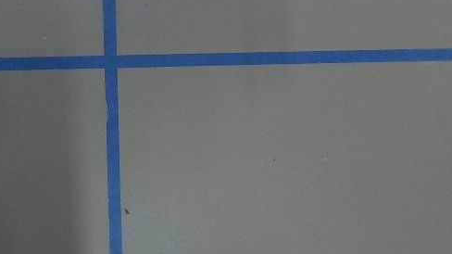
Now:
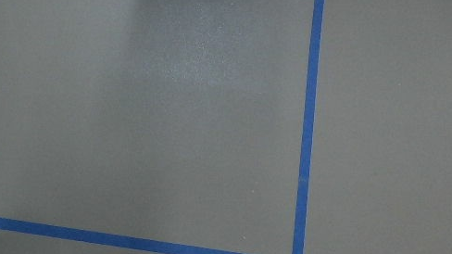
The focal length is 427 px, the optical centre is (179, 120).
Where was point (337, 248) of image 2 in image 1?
[156, 33]
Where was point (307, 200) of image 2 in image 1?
out of view
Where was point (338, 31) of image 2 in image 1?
out of view
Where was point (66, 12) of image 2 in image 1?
out of view
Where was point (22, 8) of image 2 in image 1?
out of view
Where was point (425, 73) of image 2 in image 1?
out of view
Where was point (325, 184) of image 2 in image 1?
out of view
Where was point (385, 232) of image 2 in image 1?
[210, 5]
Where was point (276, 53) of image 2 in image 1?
out of view
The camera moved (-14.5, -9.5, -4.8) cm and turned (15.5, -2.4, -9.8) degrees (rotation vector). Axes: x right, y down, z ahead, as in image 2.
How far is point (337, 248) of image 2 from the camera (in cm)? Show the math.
Same point in image 1: (156, 33)
Lens distortion: small
With the camera's turn undone = (156, 33) rotated by (-15.5, 2.4, 9.8) degrees = (179, 148)
Parallax in x = 179 - 337 = -158 px
Pixels from centre = 179 - 179 = 0 px
Depth = (focal length * move right - pixels from centre * move ahead) / parallax = (427 * (-14.5) - 0 * (-4.8)) / (-158) = (-6191.5 - 0) / (-158) = -6191.5 / (-158) = 39.2 cm
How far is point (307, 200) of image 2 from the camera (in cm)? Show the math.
Same point in image 1: out of view, so can't triangulate
Depth by eye: about 40.0 cm
